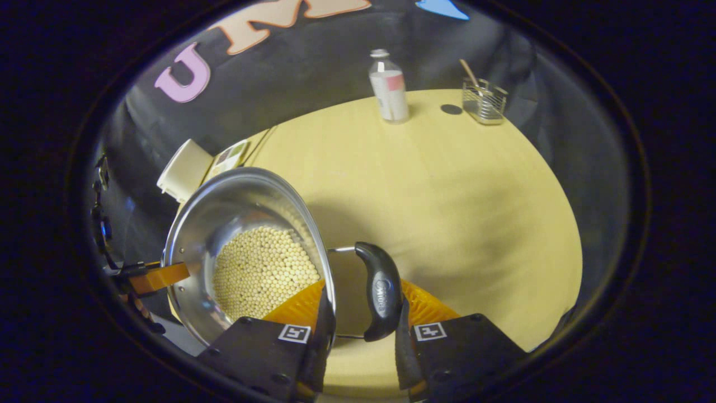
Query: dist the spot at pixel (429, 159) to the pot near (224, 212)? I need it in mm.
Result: The distance is about 340 millimeters.
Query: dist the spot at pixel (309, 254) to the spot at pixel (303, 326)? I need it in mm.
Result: The distance is about 129 millimeters.
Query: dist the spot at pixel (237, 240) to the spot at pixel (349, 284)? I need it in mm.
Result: The distance is about 181 millimeters.
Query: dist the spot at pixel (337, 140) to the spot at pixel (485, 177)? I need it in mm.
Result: The distance is about 304 millimeters.
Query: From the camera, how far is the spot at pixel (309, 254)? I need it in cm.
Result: Its depth is about 19.1 centimeters.
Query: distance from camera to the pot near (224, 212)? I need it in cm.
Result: Roughly 20.5 centimeters.
